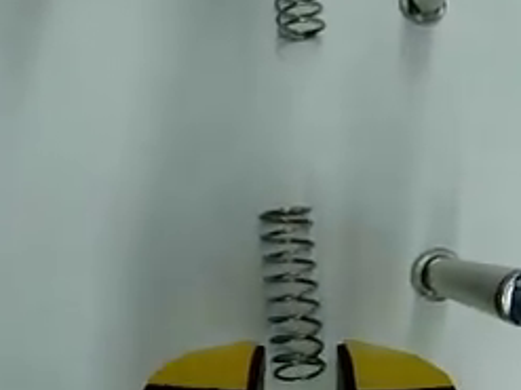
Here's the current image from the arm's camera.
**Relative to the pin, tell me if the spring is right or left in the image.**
Left

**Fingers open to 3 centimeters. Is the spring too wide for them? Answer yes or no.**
No

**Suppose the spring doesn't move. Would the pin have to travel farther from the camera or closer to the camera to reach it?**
Farther

